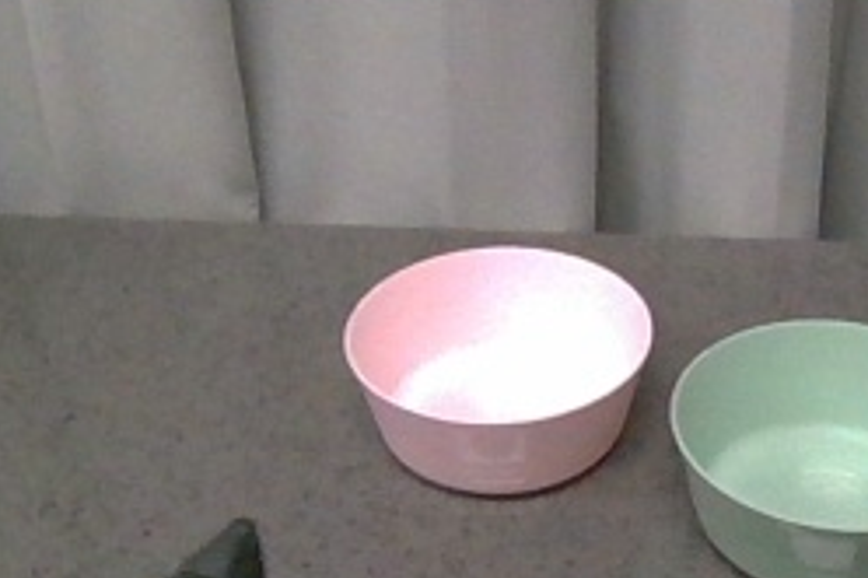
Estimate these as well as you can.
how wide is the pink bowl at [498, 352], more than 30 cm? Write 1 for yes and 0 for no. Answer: 0
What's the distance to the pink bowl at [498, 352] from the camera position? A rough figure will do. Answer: roughly 60 cm
